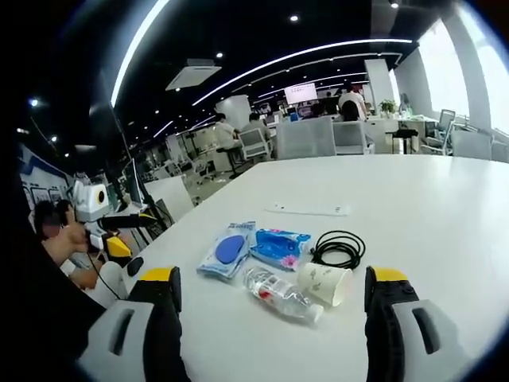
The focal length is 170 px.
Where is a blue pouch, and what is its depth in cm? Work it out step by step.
Pixel: (280, 248)
Edges: (277, 267), (282, 230)
Span in the image = sqrt((282 - 277)^2 + (267 - 230)^2) = 37 px
Physical span ≈ 9.3 cm
Depth = focal length * physical span / span in the image = 170 * 9.3 / 37 = 42.7 cm
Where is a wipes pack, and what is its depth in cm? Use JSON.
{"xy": [228, 252], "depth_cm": 45.8}
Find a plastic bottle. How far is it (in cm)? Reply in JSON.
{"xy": [281, 294], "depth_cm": 25.5}
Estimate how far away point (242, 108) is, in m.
5.242
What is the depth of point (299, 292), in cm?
25.9
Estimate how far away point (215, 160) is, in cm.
482.2
